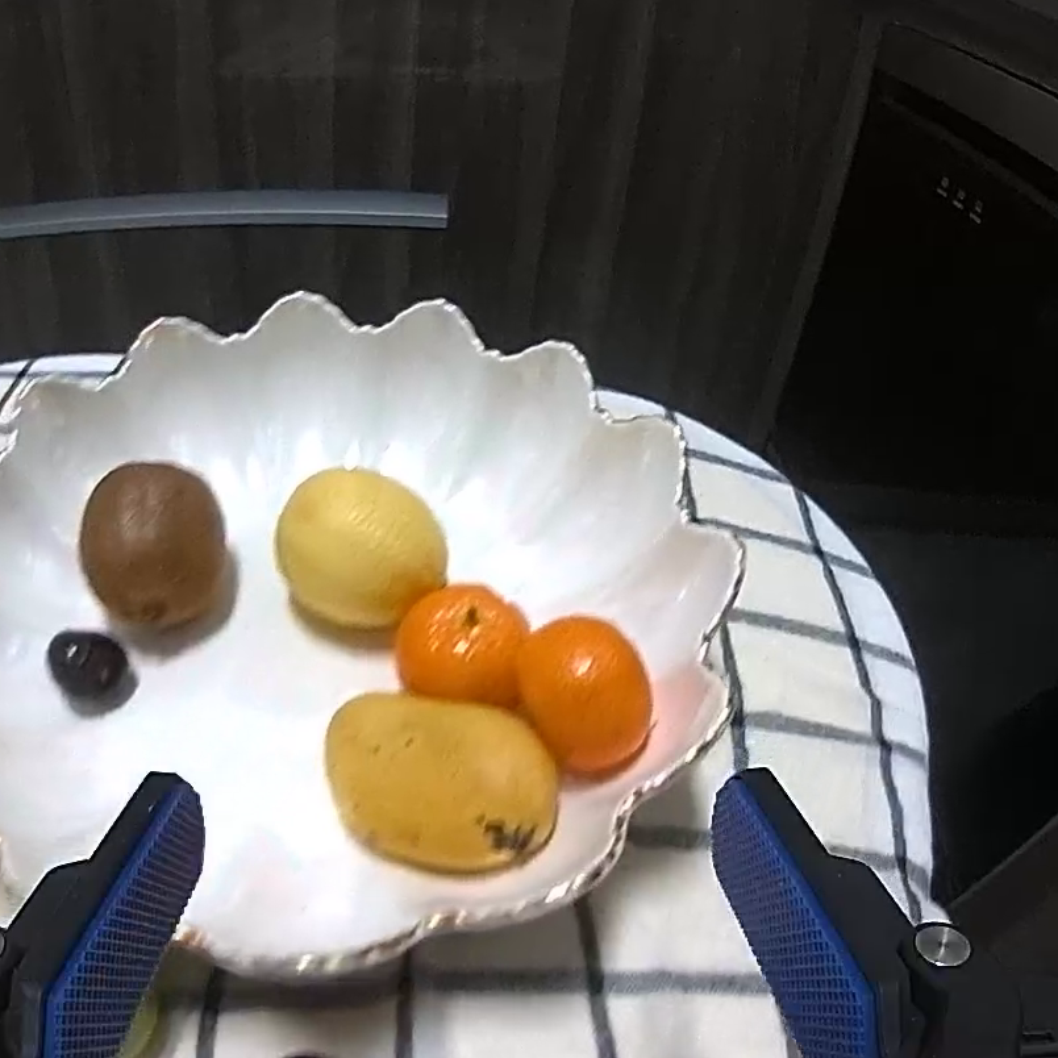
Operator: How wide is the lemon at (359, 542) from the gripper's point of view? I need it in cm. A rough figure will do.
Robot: 6 cm
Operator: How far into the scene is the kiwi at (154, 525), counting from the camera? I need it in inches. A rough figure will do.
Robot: 11 in
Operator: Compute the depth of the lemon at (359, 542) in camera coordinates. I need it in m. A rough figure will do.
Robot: 0.27 m
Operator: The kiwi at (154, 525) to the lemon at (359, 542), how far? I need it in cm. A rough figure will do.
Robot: 7 cm
